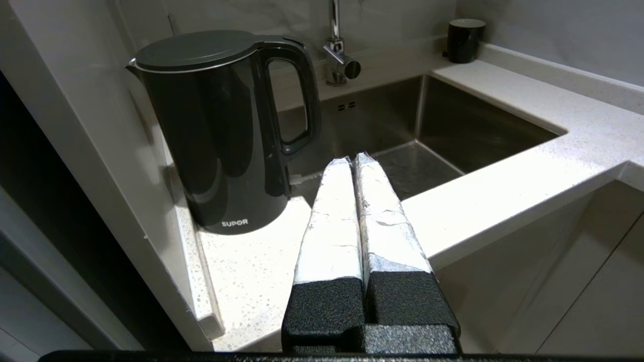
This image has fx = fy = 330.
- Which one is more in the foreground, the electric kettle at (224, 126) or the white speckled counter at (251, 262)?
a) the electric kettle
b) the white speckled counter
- a
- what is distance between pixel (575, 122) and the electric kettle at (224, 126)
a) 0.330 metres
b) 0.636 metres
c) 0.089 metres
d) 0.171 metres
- b
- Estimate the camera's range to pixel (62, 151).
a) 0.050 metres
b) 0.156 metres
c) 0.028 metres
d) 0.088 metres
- b
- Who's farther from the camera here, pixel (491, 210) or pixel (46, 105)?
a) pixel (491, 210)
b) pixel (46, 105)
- a
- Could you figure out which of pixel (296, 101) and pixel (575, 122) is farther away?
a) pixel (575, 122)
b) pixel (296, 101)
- b
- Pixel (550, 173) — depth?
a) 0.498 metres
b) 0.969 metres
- a
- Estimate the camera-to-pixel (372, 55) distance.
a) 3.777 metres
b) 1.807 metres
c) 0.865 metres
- c
